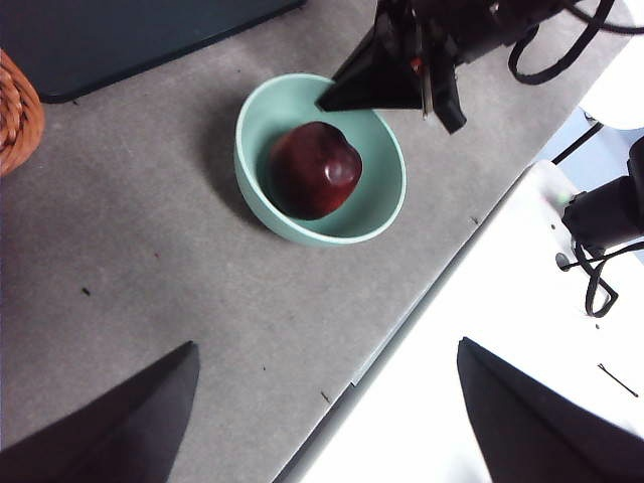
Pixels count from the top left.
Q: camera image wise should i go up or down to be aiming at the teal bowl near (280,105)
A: Up
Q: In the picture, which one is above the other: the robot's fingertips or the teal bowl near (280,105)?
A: The teal bowl near (280,105)
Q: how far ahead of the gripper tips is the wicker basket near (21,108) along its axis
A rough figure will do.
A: 117 mm
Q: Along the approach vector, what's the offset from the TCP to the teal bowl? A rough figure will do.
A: 226 mm
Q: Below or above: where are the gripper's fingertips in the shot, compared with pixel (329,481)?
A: Above
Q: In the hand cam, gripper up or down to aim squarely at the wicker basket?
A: Up
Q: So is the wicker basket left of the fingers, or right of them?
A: Left
